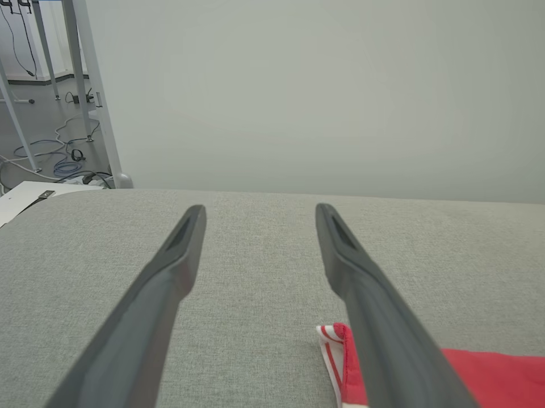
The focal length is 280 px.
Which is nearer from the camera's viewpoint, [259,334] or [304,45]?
[259,334]

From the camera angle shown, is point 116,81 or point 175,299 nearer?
point 175,299

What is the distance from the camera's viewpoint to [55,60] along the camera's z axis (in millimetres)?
2275

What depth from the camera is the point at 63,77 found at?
96.14 inches

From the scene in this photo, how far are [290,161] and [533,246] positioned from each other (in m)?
0.466

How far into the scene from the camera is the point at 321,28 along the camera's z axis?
0.523 m

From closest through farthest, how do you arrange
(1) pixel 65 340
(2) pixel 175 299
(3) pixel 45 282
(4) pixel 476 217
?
(2) pixel 175 299 → (1) pixel 65 340 → (3) pixel 45 282 → (4) pixel 476 217

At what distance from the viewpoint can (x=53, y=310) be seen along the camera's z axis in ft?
0.844

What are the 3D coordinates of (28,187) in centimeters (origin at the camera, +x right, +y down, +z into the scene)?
(-75.4, -4.9, 77.5)

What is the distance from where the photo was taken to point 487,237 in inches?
16.85

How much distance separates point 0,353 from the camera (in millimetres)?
219

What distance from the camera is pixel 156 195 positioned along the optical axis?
45.3 centimetres

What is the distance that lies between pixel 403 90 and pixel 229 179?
0.446 metres

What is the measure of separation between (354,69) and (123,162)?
0.608 meters

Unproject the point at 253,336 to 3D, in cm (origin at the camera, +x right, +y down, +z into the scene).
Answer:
(-1.8, 12.4, 26.0)

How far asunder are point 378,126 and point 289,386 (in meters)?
0.567

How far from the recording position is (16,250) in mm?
324

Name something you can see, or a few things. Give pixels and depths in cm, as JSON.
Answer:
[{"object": "garment", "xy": [511, 374], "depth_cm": 24.2}]
